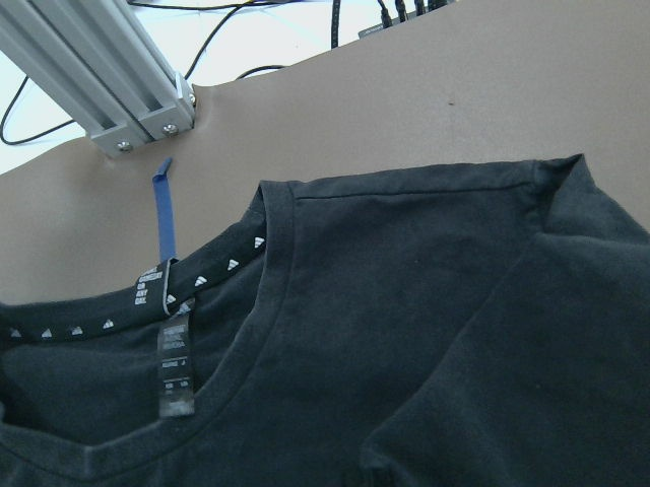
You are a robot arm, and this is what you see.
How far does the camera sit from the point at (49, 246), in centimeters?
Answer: 30.1 centimeters
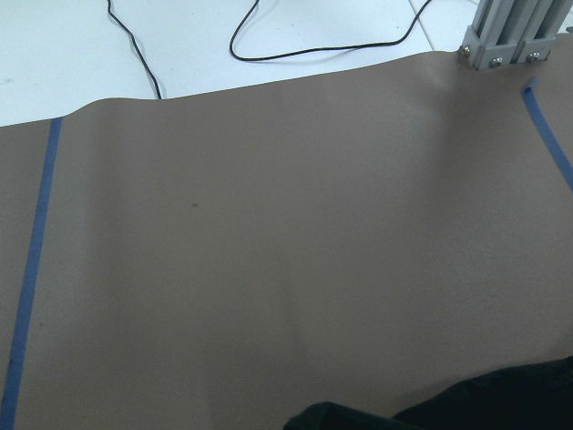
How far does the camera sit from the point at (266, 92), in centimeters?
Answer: 37.4 centimeters
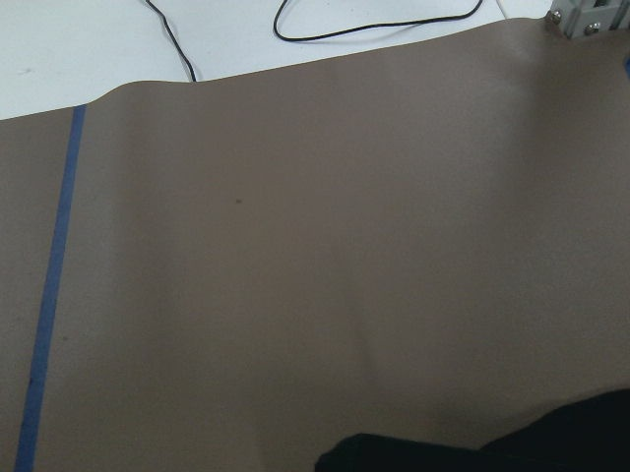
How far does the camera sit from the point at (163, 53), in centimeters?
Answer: 53.8 centimeters
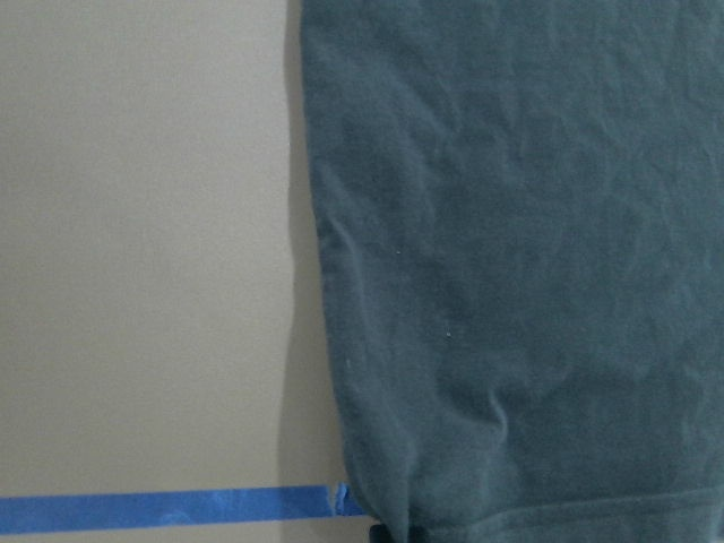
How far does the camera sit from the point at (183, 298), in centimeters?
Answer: 16.4 centimeters
